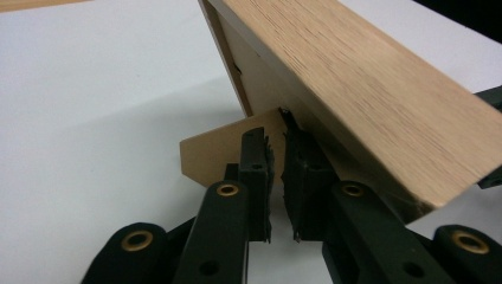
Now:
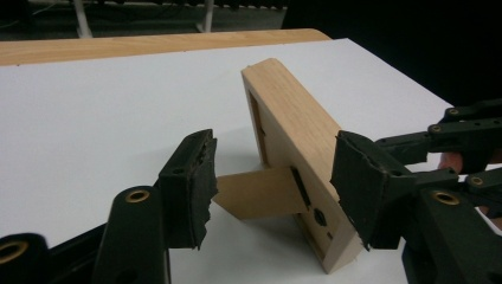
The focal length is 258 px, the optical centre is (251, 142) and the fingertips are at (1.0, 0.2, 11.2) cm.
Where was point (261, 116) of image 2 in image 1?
[231, 45]
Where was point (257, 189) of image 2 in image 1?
[232, 148]
